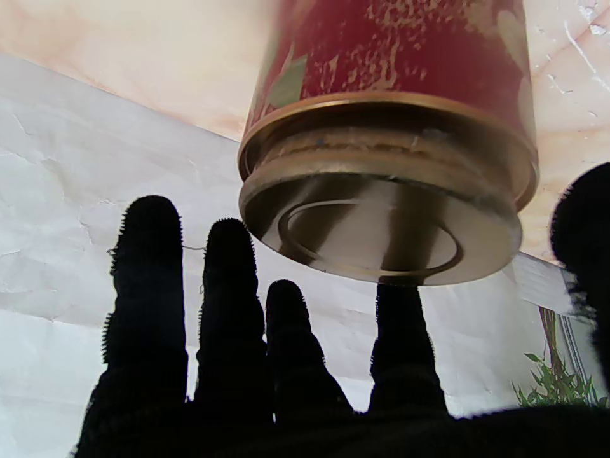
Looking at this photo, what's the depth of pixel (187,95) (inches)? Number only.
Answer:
12.6
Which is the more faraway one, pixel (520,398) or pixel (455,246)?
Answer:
pixel (520,398)
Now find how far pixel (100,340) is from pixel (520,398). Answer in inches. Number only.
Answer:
20.8
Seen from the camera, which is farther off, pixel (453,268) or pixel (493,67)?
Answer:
pixel (453,268)
